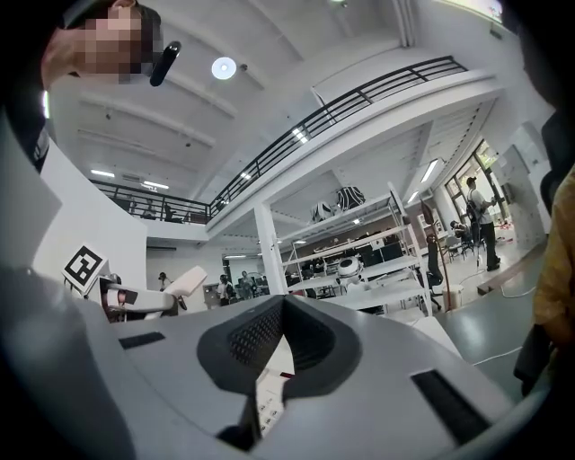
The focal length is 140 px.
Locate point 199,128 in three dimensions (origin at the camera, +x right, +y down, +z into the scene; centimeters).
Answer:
(-327.2, -376.7, 387.3)

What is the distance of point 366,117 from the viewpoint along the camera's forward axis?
137.2cm

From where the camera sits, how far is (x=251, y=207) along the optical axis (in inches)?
105.51

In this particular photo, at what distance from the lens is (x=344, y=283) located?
5.052ft

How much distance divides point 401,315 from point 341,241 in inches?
184.90

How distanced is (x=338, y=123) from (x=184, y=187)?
794.6cm

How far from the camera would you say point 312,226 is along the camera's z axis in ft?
6.444

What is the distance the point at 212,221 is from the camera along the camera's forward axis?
11.680ft

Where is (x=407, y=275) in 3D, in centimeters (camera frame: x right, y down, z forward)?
(184.4, 72.5, 160.3)

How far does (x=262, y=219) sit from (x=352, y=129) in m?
2.052

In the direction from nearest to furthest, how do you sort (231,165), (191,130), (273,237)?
(273,237)
(191,130)
(231,165)

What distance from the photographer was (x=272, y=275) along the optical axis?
7.144ft

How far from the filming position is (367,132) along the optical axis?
144.3 cm

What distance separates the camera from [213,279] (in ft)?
14.585

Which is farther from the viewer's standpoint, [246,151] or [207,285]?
[246,151]

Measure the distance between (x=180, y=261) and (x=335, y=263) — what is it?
6410 mm

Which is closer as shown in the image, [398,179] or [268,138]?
[398,179]
